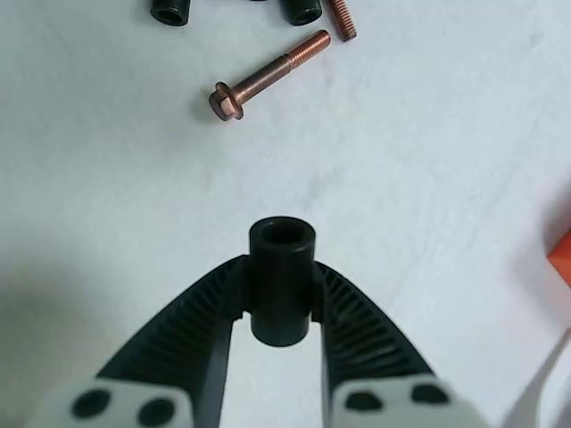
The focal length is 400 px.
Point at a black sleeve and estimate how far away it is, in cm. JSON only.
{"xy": [283, 253], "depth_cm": 12.0}
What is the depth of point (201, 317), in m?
0.104
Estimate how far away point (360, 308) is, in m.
0.108
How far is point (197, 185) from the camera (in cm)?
20.6
